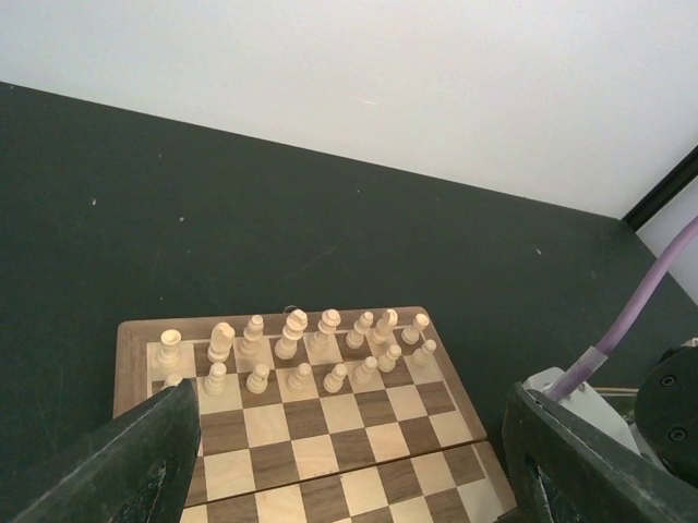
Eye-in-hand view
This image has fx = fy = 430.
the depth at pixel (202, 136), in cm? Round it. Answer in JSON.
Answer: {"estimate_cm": 57}
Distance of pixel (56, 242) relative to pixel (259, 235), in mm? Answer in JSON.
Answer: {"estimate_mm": 191}
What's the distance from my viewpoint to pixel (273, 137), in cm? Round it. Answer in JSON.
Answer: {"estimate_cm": 64}
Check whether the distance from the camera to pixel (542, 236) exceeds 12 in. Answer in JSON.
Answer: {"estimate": true}
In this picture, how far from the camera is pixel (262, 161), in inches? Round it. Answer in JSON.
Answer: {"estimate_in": 23}
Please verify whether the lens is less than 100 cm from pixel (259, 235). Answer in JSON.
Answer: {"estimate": true}
